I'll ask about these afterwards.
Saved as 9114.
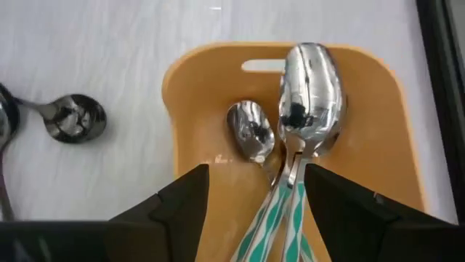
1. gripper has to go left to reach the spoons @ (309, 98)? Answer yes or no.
No
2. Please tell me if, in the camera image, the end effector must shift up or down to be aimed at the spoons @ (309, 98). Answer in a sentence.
The gripper should go up.
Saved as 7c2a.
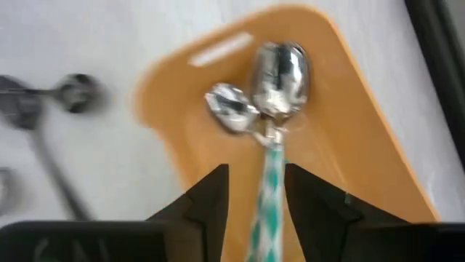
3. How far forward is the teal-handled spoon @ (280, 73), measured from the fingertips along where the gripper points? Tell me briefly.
About 8.6 centimetres along the axis.
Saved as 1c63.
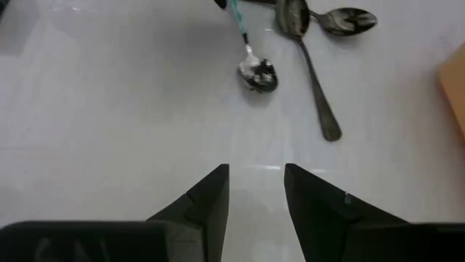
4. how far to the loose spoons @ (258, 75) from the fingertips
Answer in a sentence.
The loose spoons @ (258, 75) are 14.2 centimetres away.
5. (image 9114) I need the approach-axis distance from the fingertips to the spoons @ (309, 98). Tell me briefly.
The spoons @ (309, 98): 3.5 centimetres.
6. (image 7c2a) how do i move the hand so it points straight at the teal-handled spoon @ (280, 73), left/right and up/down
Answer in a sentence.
Shift 2.4 centimetres right and 3.5 centimetres up.
